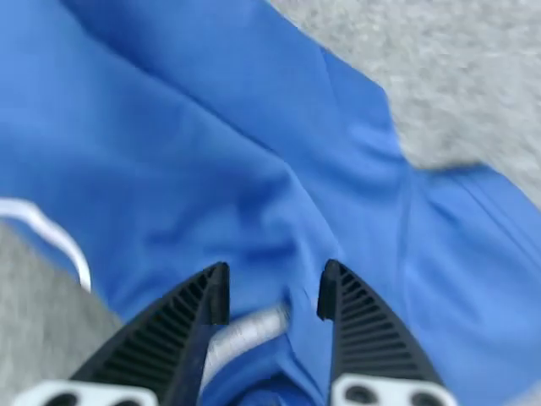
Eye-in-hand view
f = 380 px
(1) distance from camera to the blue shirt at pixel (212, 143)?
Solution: Around 20.4 cm.
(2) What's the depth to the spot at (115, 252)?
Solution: Around 20.0 cm.
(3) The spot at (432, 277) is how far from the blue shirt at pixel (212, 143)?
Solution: Around 13.7 cm.
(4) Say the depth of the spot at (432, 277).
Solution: Around 20.6 cm.
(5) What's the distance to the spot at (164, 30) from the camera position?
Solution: Around 20.6 cm.
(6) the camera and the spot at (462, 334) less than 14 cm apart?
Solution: No.
